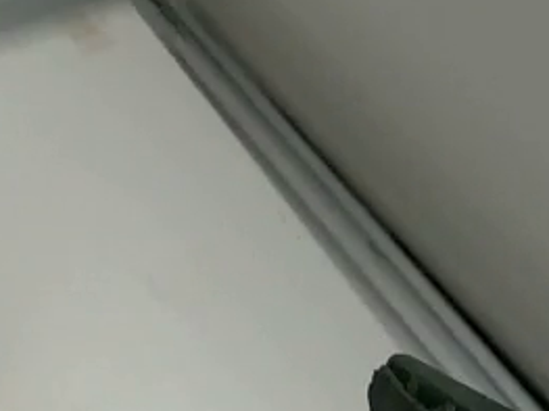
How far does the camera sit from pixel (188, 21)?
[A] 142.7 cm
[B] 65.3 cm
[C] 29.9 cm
B
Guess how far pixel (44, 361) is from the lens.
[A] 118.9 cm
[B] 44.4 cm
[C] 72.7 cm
B
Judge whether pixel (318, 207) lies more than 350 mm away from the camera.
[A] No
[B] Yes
B
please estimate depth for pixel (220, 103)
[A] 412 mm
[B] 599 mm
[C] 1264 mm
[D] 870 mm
B
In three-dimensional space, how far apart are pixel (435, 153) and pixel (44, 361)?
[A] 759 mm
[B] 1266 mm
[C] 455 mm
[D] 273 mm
D
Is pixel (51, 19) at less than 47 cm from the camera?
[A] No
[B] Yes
A
